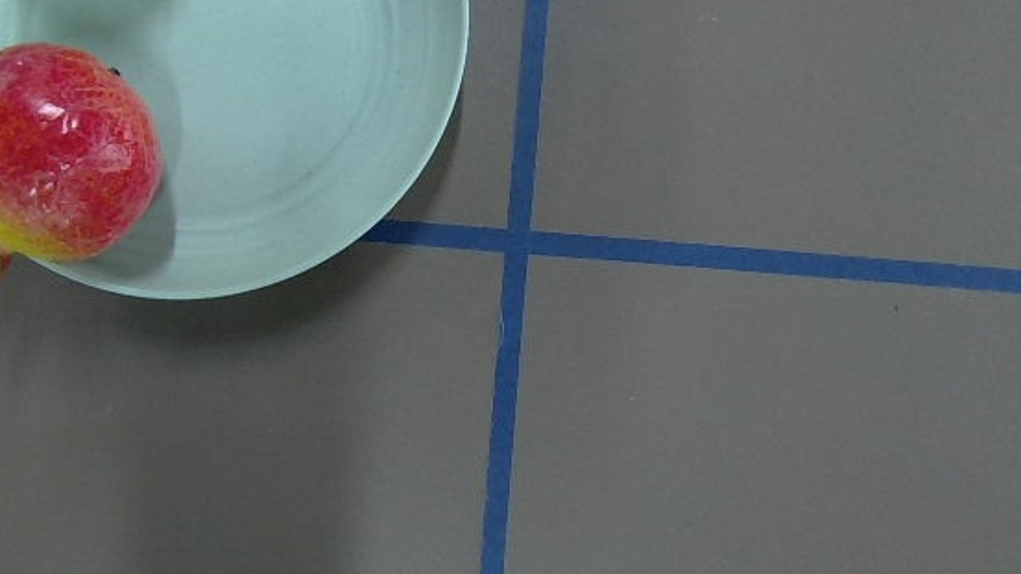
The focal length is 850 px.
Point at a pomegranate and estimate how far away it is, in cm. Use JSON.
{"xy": [47, 143], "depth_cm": 29.4}
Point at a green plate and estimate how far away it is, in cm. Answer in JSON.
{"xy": [288, 23], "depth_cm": 37.1}
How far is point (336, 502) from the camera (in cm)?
36.7
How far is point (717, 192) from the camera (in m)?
0.375
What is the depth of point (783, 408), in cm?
37.1
